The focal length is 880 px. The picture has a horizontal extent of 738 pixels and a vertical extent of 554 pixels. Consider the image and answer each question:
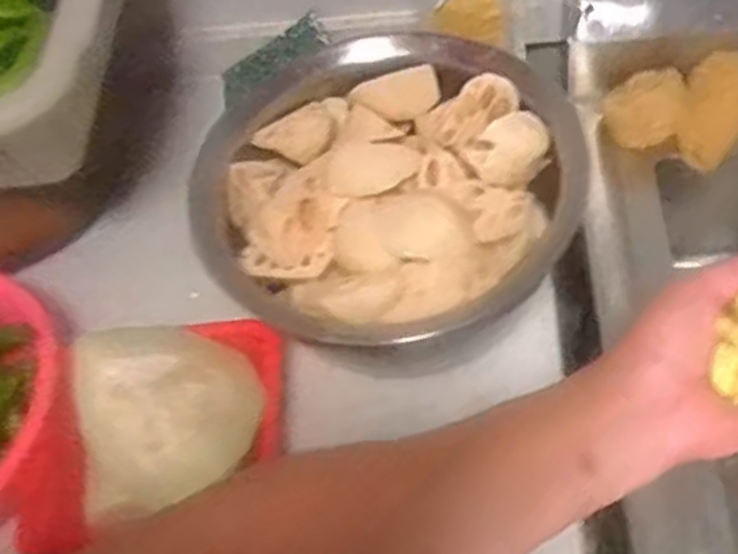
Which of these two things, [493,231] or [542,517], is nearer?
[542,517]

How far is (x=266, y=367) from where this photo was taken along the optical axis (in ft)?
2.156

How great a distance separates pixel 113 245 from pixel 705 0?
25.08 inches

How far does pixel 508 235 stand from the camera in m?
0.647

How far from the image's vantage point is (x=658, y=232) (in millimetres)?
848

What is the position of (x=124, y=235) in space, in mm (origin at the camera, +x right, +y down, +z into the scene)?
(-219, -39, 823)

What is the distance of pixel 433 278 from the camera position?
2.013 feet

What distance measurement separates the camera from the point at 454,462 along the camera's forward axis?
415 mm

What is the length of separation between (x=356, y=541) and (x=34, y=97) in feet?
1.126

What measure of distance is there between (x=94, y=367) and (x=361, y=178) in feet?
0.761

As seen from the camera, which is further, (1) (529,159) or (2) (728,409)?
(1) (529,159)

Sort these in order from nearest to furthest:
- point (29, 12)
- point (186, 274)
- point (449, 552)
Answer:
point (449, 552), point (29, 12), point (186, 274)

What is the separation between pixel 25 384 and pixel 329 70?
0.340 meters

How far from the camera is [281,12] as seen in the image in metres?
1.116

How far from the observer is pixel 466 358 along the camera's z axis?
2.242 feet

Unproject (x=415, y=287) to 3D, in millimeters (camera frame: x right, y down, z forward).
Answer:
(34, 7, 613)

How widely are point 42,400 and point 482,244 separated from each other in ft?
1.105

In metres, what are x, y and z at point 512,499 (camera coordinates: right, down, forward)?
(0.068, 0.105, 0.415)

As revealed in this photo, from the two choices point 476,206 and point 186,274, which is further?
point 186,274

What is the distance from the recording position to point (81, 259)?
2.716 ft

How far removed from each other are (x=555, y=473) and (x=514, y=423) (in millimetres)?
30

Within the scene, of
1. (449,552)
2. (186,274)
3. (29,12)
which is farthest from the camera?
(186,274)

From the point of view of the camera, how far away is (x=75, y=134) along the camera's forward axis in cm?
65.7
